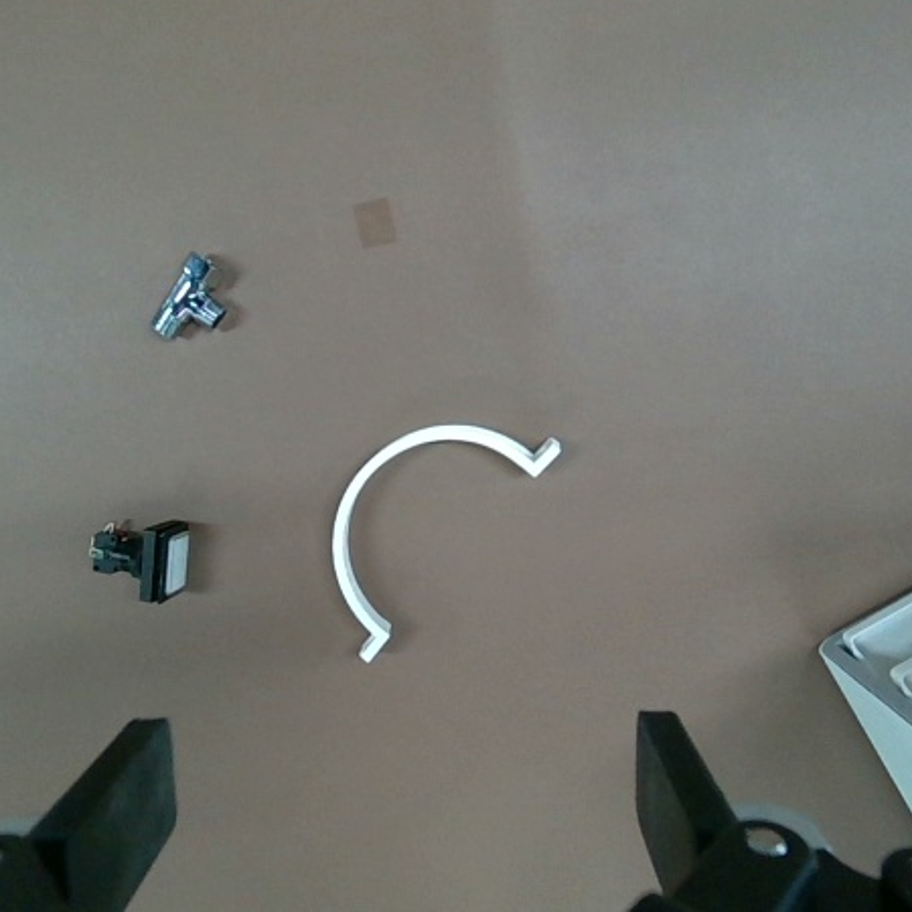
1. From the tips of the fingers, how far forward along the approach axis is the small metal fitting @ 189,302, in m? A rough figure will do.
0.36 metres along the approach axis.
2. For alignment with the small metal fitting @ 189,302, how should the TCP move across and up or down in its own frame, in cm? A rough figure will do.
Move the gripper 17 centimetres to the left and 12 centimetres up.
